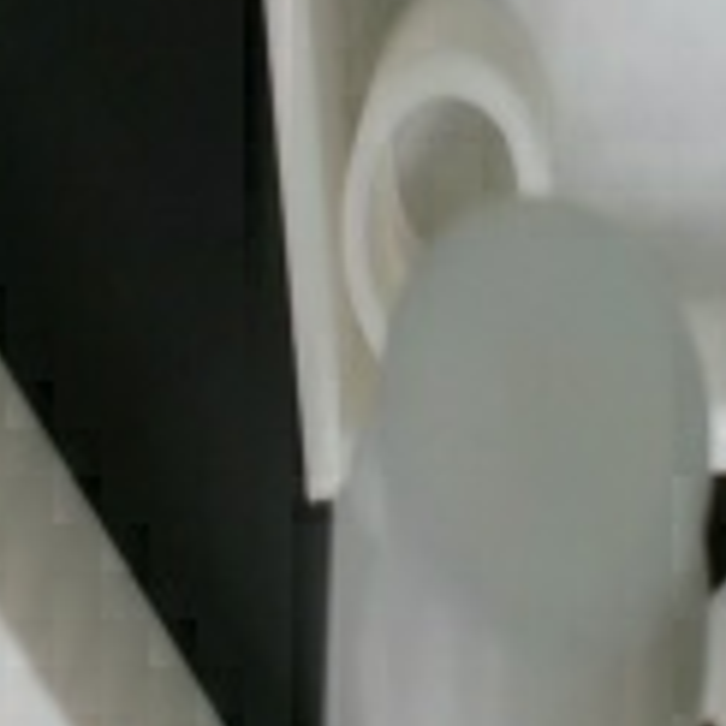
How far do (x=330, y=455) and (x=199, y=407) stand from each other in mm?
46

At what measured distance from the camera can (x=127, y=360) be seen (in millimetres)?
187

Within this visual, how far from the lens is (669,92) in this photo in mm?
158

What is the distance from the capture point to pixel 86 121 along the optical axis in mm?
176

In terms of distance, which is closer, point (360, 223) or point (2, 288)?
point (360, 223)

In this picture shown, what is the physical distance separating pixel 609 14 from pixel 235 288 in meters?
0.075

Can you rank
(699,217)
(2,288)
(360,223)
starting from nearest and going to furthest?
1. (360,223)
2. (699,217)
3. (2,288)

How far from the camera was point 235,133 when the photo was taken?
173 mm

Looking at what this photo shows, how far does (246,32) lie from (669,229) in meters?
0.078

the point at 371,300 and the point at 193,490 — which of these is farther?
the point at 193,490

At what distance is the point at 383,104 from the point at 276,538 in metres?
0.073

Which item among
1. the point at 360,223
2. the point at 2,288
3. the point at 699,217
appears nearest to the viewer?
the point at 360,223

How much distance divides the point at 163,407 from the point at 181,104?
0.036 meters

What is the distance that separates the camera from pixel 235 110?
172 mm

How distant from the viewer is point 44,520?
7.33 inches

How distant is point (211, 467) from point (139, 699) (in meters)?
0.028

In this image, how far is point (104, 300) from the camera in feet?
0.606

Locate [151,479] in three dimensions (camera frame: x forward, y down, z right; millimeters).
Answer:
(193, 13, -42)

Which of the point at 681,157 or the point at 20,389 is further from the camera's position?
the point at 20,389

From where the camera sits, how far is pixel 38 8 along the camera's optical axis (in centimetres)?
17.2

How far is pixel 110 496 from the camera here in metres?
0.195

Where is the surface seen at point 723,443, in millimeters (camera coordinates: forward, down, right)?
(143, 7, 56)

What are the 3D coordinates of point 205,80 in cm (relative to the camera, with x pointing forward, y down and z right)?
(17.1, -2.9, -2.8)
